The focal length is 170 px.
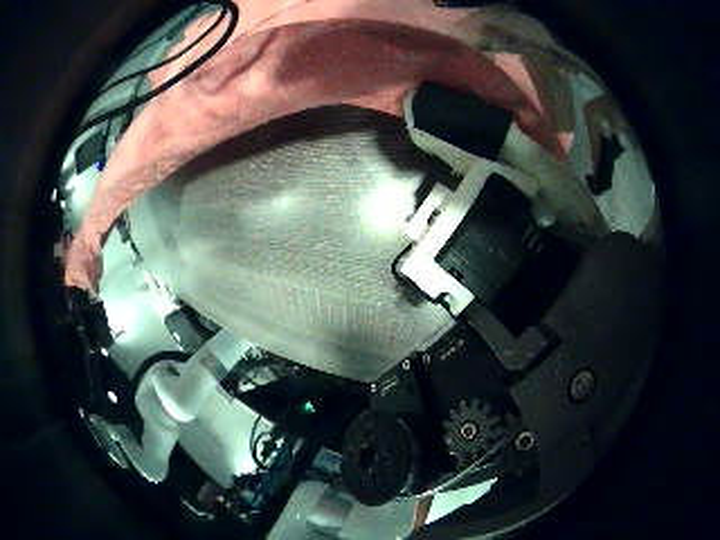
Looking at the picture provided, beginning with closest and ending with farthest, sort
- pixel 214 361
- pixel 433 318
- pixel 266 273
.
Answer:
pixel 433 318
pixel 266 273
pixel 214 361

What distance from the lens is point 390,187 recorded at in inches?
3.34

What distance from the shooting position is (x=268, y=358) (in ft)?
1.51

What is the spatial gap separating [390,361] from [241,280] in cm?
17.8

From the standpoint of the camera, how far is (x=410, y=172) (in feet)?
0.26

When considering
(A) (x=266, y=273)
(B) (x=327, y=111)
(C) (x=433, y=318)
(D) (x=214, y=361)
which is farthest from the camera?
(D) (x=214, y=361)

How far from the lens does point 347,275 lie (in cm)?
11.9

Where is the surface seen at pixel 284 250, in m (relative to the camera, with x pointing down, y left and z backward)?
(-0.012, 0.054, -0.127)

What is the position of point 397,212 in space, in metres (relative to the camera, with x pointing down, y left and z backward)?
(-0.029, -0.024, -0.090)

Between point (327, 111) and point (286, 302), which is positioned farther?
point (286, 302)

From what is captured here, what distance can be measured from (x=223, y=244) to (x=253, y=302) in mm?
74

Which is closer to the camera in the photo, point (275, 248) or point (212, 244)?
point (275, 248)

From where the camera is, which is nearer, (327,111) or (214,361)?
(327,111)

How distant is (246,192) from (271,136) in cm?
4.8

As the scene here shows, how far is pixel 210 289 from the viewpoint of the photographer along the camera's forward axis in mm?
211

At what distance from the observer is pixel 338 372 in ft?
0.63

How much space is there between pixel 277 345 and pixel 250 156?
22.2 centimetres

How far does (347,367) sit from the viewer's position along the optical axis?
0.590 feet

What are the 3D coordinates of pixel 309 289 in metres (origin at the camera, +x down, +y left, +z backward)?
(0.019, 0.037, -0.137)

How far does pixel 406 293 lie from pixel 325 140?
108 millimetres

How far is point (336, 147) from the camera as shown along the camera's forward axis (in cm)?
8.2

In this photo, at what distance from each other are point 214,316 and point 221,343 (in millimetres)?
155

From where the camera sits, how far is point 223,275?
17.7 centimetres
